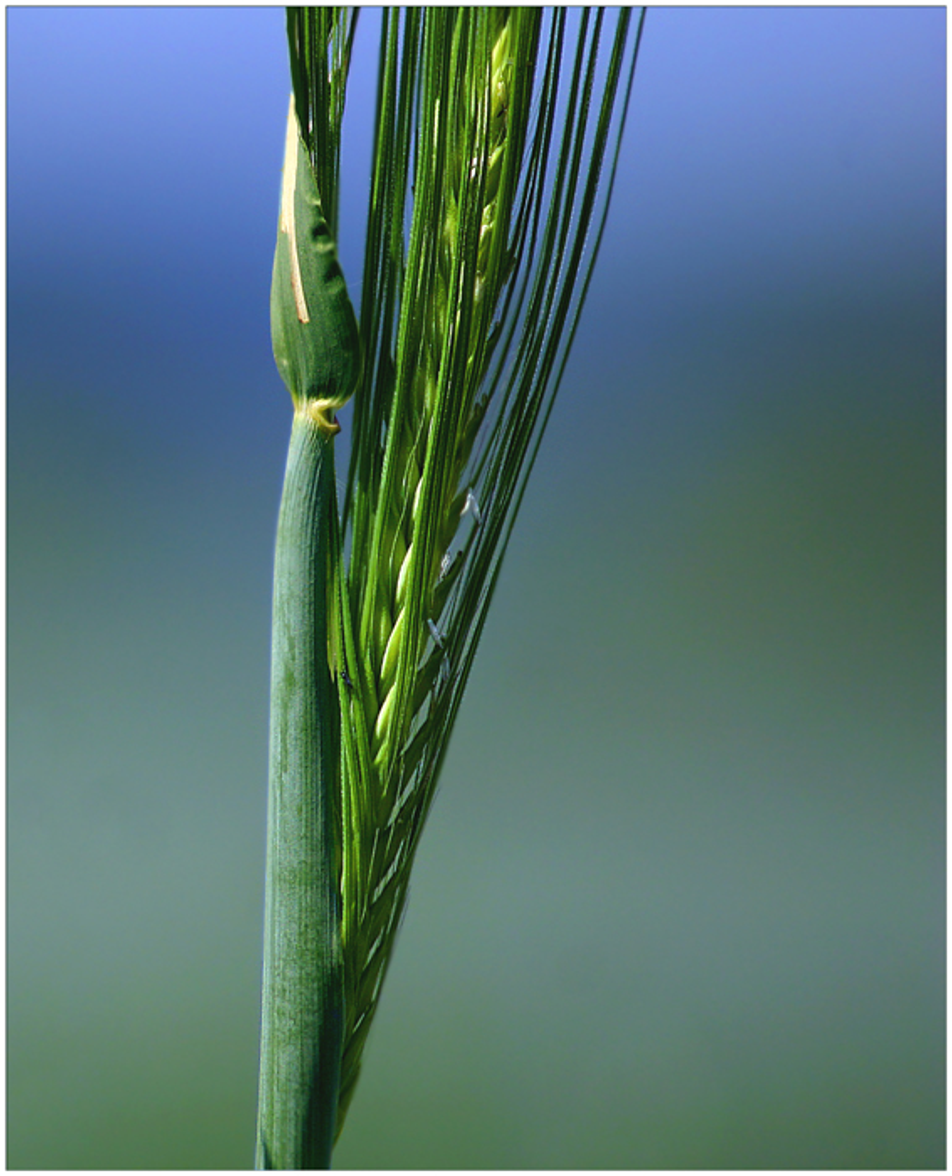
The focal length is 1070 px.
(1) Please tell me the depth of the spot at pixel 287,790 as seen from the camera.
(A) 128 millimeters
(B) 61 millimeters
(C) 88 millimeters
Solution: (C) 88 millimeters
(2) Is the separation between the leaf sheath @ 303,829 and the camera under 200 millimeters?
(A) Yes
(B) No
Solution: (A) Yes
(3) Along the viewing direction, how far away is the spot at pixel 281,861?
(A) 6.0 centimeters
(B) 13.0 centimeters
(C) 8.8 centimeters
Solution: (C) 8.8 centimeters
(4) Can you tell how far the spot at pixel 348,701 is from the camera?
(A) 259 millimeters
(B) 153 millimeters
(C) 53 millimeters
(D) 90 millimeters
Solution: (D) 90 millimeters
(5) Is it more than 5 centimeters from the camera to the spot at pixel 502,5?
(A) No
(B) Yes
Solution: (B) Yes
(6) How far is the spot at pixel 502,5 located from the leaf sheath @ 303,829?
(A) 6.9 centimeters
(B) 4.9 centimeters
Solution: (A) 6.9 centimeters
